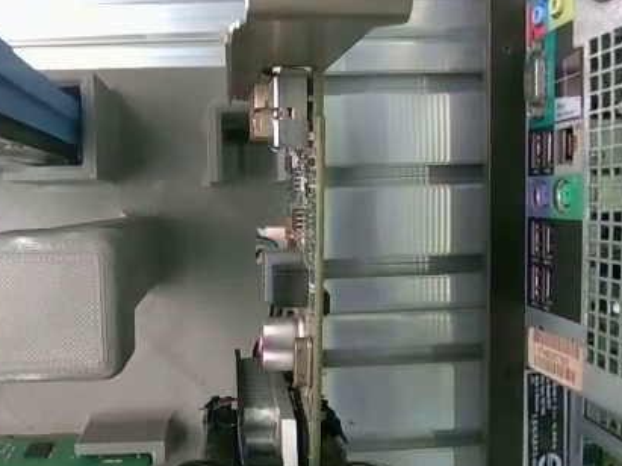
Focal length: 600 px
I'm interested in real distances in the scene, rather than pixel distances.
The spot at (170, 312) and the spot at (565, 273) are 156 mm apart.
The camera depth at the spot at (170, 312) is 249 mm.
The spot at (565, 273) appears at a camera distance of 231 mm.
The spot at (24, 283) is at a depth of 106 mm.
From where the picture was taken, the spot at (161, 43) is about 249 mm away.
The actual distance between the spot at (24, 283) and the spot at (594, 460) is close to 239 mm.
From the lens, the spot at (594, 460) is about 254 mm away.
